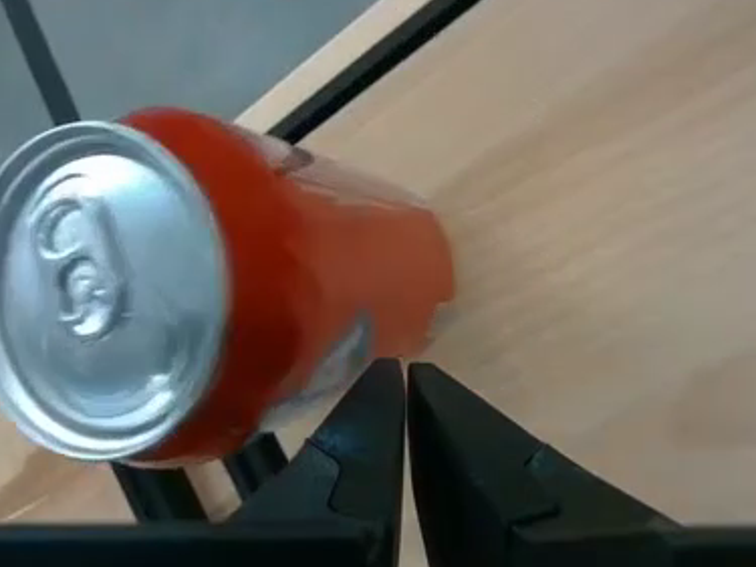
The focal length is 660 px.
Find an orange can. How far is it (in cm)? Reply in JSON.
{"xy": [202, 269], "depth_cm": 9.6}
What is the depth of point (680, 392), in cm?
18.1
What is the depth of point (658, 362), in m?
0.183
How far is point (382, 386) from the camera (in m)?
0.093
